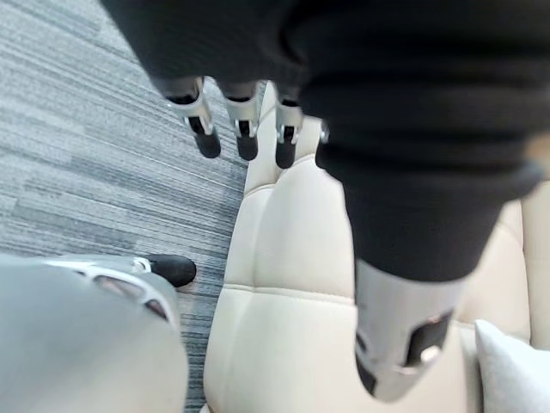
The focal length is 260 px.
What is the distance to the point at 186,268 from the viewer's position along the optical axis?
0.55 meters

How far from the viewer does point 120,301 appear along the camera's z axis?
17.9cm

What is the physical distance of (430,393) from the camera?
1.038ft

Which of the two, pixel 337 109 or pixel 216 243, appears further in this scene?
pixel 216 243

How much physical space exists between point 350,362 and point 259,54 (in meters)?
0.30

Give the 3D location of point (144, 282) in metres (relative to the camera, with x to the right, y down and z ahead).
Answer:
(-0.117, 0.058, 0.222)

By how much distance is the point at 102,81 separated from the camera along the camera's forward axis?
1.858 feet

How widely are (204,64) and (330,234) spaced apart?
261mm

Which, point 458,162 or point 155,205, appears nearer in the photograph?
point 458,162

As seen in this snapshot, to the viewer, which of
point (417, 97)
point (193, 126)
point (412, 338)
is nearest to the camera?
point (417, 97)

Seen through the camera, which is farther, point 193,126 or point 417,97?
point 193,126

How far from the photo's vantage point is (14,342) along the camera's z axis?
116 millimetres

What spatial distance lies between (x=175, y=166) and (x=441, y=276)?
62.6cm

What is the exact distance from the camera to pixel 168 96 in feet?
0.34

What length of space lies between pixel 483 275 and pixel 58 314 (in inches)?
21.18

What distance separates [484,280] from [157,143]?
697 millimetres

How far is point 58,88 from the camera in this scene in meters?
0.53

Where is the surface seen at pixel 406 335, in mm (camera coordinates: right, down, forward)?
(39, 38, 82)

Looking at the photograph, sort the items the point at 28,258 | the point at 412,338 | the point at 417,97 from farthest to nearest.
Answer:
1. the point at 28,258
2. the point at 412,338
3. the point at 417,97

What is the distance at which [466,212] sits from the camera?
2.57 inches

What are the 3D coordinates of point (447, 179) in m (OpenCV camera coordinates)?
(0.042, -0.009, 0.065)

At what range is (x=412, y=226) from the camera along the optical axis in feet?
0.22

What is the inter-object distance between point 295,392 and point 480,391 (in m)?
0.30
